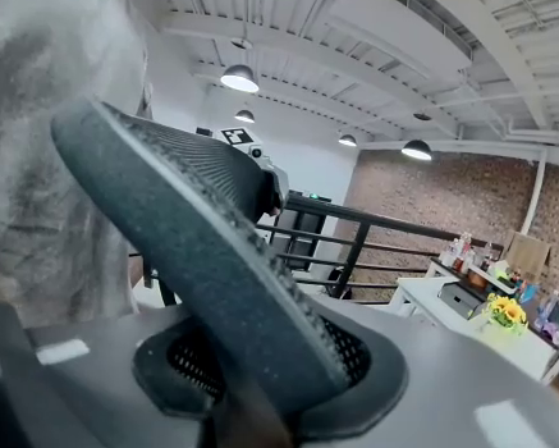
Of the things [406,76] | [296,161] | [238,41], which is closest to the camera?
[238,41]

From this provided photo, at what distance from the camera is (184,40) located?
243.2 centimetres

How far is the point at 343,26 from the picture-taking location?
129.3 centimetres

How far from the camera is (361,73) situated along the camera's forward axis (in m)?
2.280

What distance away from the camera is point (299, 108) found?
5509 mm

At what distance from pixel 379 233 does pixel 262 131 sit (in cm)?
470.0

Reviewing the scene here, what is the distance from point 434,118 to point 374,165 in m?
3.108

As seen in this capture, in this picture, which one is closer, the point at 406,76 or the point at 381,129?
the point at 406,76

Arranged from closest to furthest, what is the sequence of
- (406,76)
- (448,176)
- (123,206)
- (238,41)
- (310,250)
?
(123,206) < (238,41) < (406,76) < (448,176) < (310,250)

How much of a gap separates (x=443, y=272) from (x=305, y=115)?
19.140ft

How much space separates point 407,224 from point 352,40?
2443 mm

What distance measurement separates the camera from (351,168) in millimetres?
6518

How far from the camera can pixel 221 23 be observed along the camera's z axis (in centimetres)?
178.0

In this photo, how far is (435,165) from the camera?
139.41 inches

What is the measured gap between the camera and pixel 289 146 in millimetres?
5960

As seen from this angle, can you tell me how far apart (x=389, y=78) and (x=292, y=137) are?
380.6cm

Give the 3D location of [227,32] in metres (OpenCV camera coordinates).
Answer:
(-0.726, -2.614, 1.852)

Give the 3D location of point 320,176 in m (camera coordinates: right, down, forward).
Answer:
(1.436, -1.655, 6.491)

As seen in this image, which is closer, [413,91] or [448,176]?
[413,91]

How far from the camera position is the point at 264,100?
5283 millimetres

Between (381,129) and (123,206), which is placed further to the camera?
(381,129)

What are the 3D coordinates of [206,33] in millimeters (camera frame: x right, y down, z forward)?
(-1025, -2618, 1829)

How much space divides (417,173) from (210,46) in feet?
17.678
